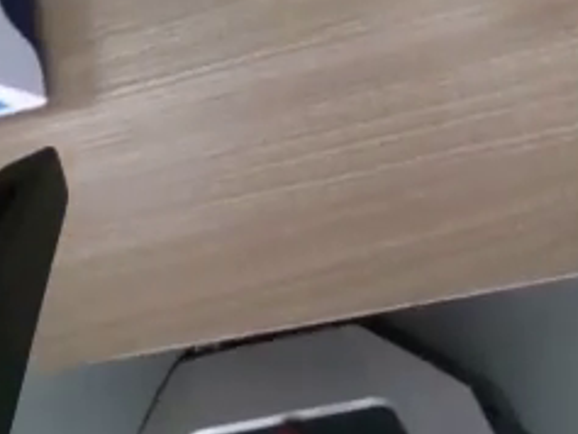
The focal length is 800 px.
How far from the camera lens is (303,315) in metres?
0.38

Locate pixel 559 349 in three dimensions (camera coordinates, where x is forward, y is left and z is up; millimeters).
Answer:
(1094, -374, -183)

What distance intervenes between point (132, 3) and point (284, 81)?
0.09 m

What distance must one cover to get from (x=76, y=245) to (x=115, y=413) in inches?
34.12

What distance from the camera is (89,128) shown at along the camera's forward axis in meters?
0.41

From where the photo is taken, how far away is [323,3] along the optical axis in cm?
37.5

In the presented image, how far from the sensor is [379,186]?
37.0 centimetres

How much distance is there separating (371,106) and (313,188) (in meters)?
0.05

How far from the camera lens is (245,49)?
387mm

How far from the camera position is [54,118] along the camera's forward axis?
418 mm

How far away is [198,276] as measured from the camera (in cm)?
39.7

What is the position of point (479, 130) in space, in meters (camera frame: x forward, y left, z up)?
(0.357, -0.086, 0.039)

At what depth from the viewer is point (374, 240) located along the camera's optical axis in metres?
0.37

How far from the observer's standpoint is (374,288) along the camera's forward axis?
1.223ft

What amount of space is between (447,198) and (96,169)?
0.18 m

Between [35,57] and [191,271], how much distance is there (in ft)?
0.45

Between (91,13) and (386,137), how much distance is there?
6.55 inches

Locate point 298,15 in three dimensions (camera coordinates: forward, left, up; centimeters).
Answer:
(37.8, -0.5, 9.6)
